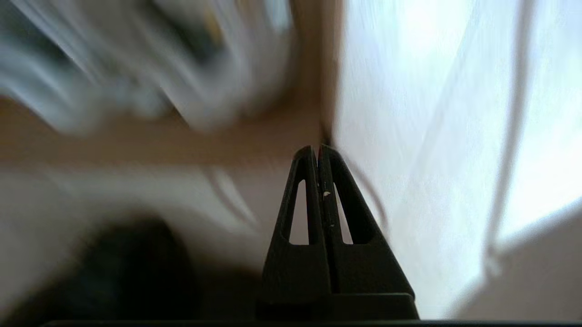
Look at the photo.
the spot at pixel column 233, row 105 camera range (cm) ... 25.8
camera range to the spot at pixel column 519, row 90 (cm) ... 27.3
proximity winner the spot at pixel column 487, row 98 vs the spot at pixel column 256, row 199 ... spot at pixel column 487, row 98
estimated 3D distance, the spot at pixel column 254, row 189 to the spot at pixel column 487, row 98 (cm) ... 25.1
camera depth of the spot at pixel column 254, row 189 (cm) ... 32.9
